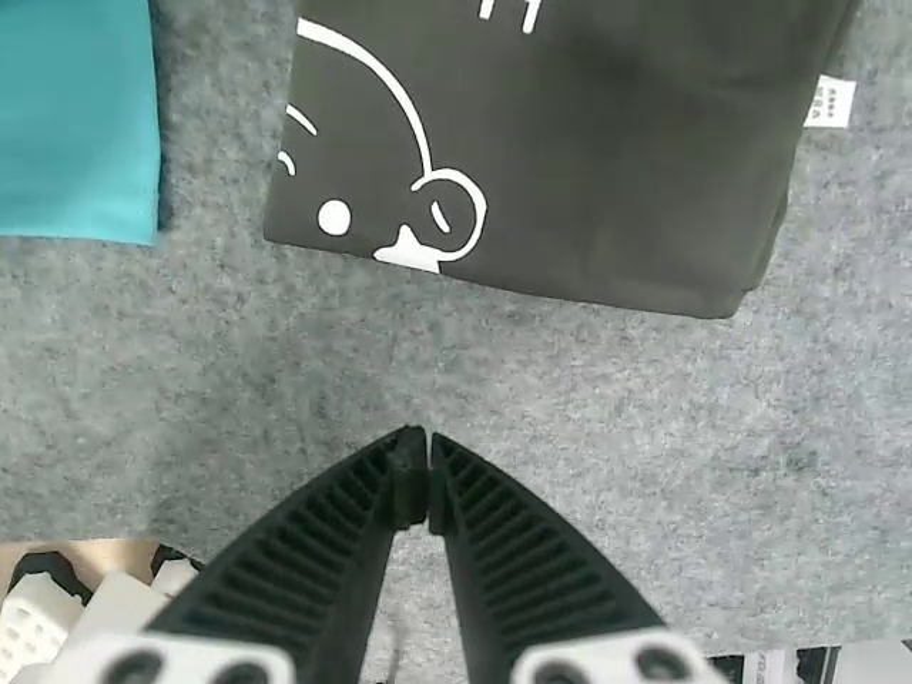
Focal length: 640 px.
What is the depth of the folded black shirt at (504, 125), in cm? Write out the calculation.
True size: about 15.3 cm
Opposite edges: (289, 99), (792, 160)
Size in pixels = sqrt((792 - 289)^2 + (160 - 99)^2) = 507 px
Depth = focal length * true size / size in pixels = 640 * 15.3 / 507 = 19.3 cm
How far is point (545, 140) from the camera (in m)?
0.200
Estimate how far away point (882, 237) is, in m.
0.237
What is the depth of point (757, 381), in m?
0.254
